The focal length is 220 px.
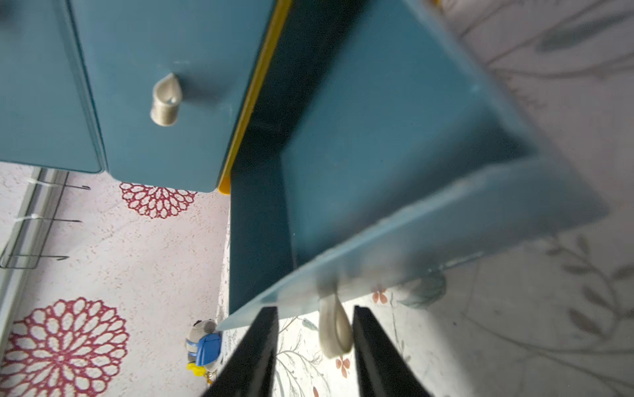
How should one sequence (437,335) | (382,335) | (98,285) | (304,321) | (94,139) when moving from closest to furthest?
(382,335), (437,335), (94,139), (304,321), (98,285)

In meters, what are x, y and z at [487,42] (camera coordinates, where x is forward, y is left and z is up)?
(0.094, -0.074, 0.060)

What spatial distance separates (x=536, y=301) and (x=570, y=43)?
7.9 centimetres

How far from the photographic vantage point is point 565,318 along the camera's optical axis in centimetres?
6.6

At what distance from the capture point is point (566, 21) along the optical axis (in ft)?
0.244

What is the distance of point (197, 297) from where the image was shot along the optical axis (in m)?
0.591

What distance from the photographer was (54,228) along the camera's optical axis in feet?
1.568

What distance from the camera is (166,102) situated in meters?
0.102

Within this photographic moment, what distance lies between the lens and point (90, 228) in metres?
0.508

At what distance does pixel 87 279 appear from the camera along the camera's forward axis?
490 mm

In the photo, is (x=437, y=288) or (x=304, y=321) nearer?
(x=437, y=288)

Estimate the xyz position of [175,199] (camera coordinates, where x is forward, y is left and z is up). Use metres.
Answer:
(0.609, 0.381, -0.014)

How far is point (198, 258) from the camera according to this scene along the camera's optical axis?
0.611 metres

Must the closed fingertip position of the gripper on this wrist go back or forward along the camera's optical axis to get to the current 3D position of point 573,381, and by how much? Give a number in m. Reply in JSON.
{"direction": "back", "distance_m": 0.032}

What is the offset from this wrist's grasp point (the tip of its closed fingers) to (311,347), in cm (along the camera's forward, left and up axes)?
(8.0, 0.3, -6.2)

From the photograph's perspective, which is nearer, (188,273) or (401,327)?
(401,327)

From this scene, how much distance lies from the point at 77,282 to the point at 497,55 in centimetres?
74.5

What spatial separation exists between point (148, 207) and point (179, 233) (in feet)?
0.316

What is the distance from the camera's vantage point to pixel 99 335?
19.06 inches

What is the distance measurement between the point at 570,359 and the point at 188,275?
686 mm

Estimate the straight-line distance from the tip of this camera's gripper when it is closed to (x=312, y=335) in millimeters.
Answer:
99

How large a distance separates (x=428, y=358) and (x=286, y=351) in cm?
15.3

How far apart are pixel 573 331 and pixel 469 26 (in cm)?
11.3

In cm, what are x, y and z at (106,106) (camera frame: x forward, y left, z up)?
(11.9, 11.2, 4.4)

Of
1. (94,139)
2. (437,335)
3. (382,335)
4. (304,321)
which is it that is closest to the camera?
(382,335)

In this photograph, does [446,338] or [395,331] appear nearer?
[446,338]

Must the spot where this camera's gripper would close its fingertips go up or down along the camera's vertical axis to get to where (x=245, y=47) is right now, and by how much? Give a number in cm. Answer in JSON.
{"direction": "up", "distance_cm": 11.6}
